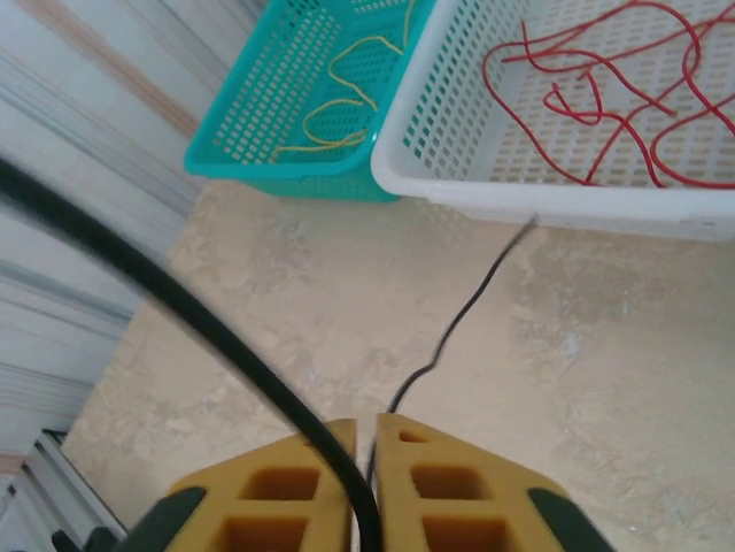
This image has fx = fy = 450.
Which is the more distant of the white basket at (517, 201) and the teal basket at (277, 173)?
The teal basket

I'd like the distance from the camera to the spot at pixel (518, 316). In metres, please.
0.339 m

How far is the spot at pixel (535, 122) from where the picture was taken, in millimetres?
397 mm

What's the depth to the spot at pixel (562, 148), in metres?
0.372 m

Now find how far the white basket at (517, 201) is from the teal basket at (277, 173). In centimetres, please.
21.8 cm

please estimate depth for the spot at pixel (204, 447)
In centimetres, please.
44.7 cm

